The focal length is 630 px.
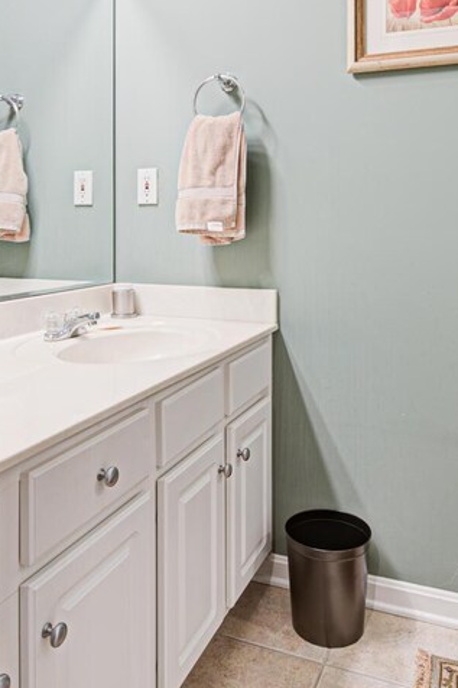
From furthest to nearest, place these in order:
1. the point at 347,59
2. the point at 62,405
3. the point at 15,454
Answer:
the point at 347,59 > the point at 62,405 > the point at 15,454

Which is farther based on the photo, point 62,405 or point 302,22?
point 302,22

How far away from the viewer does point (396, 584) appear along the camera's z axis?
1.87m

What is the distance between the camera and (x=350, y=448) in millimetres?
1863

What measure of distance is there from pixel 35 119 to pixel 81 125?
20cm

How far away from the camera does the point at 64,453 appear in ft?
3.17

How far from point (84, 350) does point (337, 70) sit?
3.31ft

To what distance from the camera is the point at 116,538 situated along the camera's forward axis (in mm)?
1118

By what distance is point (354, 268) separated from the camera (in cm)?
175

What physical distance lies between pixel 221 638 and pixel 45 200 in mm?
1222

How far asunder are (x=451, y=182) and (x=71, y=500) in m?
1.21

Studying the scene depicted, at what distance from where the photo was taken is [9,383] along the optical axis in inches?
46.6

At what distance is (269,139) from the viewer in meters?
1.76

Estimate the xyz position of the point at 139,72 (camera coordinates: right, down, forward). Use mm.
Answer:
(-284, -857, 1876)

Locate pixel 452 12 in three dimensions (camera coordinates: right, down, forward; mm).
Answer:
(573, -846, 1495)

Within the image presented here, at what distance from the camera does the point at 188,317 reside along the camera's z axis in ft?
6.34

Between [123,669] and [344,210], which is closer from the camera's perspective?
[123,669]

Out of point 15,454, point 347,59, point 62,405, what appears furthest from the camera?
point 347,59

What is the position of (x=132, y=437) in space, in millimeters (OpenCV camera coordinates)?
(-167, 149, 1139)

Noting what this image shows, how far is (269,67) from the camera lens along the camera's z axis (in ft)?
5.63

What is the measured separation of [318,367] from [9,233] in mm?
919

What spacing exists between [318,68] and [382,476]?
114 cm

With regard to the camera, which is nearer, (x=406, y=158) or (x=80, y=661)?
(x=80, y=661)
